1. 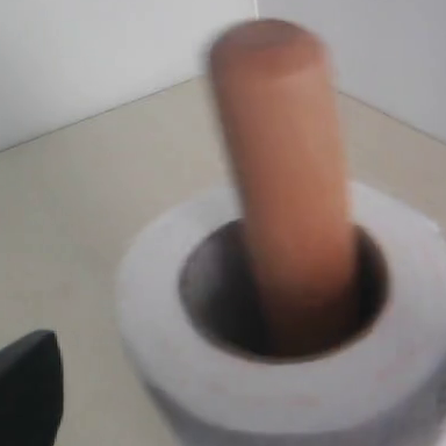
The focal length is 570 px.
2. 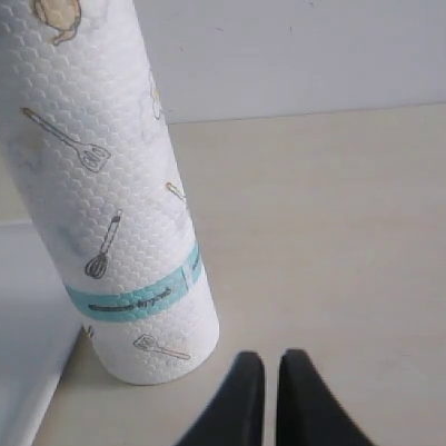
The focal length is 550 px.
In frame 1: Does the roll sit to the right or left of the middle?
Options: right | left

right

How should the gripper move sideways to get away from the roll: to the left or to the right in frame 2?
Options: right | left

right

